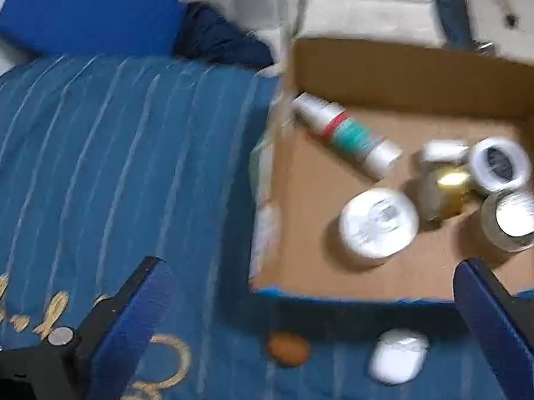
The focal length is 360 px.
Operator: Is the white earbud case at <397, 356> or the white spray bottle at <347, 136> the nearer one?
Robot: white earbud case
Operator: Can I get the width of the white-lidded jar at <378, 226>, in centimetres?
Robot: 8
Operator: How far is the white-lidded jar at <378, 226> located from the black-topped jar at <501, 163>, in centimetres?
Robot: 17
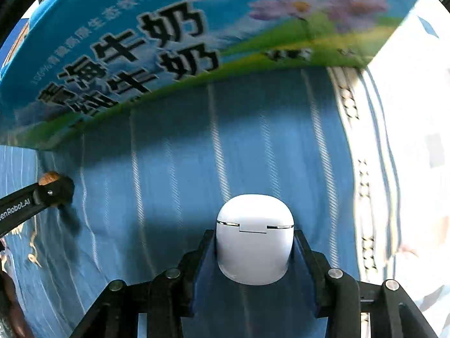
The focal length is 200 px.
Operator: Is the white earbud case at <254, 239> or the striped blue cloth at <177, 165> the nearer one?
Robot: white earbud case
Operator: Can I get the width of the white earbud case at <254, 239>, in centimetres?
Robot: 4
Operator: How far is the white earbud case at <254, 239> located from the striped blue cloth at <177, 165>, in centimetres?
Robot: 8
